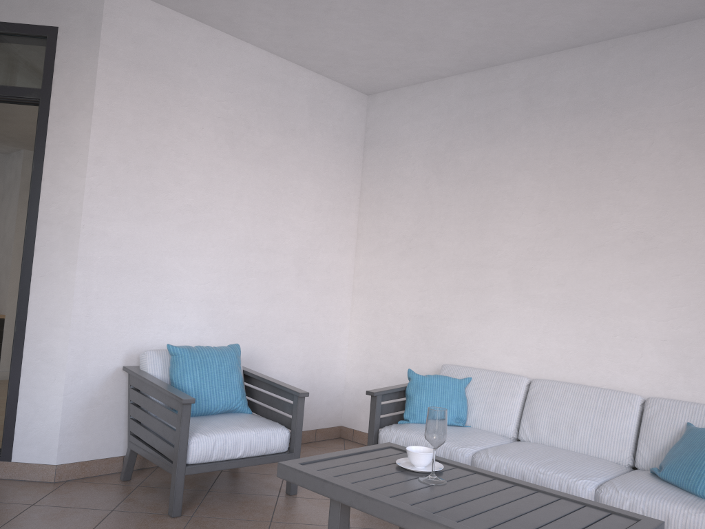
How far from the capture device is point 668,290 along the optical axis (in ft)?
11.3

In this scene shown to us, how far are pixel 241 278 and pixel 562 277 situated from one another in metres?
2.16

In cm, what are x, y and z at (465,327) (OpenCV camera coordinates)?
(80, 45, 435)

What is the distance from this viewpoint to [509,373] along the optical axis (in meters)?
3.89

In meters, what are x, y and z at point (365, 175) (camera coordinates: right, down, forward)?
(0.11, -0.75, 5.16)

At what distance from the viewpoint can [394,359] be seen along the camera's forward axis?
476cm

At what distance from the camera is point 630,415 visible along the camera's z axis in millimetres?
3311

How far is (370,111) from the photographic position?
5.19 m

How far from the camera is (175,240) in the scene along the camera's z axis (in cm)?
394

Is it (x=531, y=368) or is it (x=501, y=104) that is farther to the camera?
(x=501, y=104)

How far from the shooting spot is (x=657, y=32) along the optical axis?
11.9ft

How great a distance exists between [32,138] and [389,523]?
18.5 feet

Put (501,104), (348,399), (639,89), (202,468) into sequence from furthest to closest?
(348,399) → (501,104) → (639,89) → (202,468)

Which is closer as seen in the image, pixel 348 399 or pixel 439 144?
pixel 439 144

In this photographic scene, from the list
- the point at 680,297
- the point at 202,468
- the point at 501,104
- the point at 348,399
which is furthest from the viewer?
the point at 348,399

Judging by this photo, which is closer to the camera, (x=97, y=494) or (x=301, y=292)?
(x=97, y=494)

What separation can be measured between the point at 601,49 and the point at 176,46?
2700 mm

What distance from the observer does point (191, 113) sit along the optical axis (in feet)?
13.1

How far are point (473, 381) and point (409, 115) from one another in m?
2.17

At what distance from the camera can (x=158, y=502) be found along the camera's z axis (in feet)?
10.7

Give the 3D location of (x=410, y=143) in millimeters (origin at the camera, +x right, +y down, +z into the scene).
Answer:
(462, -960, 4853)

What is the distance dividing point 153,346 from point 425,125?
8.52 feet

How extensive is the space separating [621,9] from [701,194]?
1.13m
